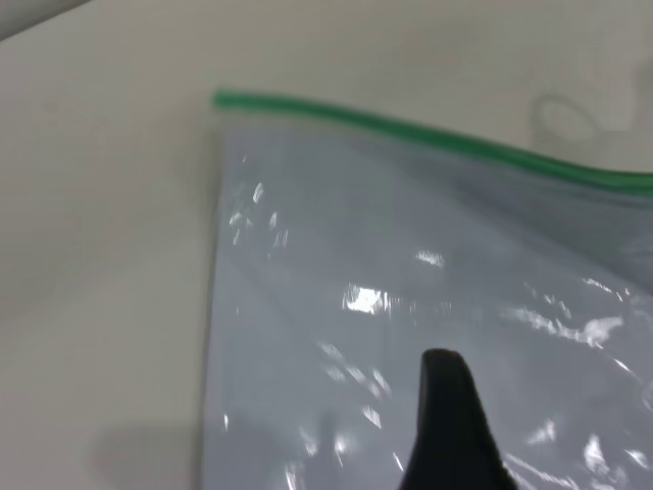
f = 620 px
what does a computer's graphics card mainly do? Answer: it mainly handles the work of drawing images and video for the screen.
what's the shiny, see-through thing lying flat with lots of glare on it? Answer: it's a plastic zip bag.
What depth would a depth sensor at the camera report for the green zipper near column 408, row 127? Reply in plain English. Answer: The camera is separated from the green zipper near column 408, row 127 by 43.7 centimeters.
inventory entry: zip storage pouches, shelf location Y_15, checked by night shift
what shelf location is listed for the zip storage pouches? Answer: the shelf location listed is Y_15.
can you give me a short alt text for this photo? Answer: a shiny plastic bag lies on a pale surface, with a dark gripper finger poking in from the bottom.
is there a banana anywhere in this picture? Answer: no, there's no banana in view.
